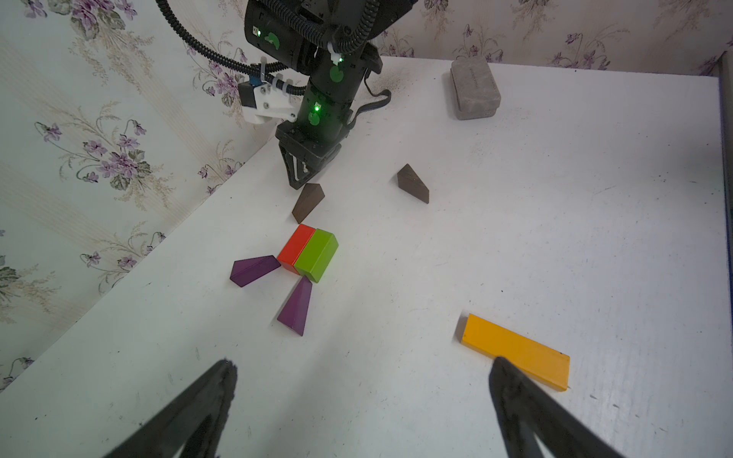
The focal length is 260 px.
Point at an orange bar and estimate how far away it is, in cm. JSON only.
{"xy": [546, 365], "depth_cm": 23.8}
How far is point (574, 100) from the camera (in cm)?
45.0
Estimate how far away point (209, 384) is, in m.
0.081
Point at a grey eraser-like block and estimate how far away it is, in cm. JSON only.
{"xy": [477, 91], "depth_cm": 46.6}
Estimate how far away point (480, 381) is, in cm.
25.3
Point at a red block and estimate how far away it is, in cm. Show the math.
Pixel: (296, 244)
Edge pixels: (287, 269), (303, 224)
Apparent span = sqrt((303 - 287)**2 + (269 - 224)**2) = 48 px
Actual span ~ 6.3 cm
Depth = focal length * actual span / apparent span = 260 * 6.3 / 48 = 34.1 cm
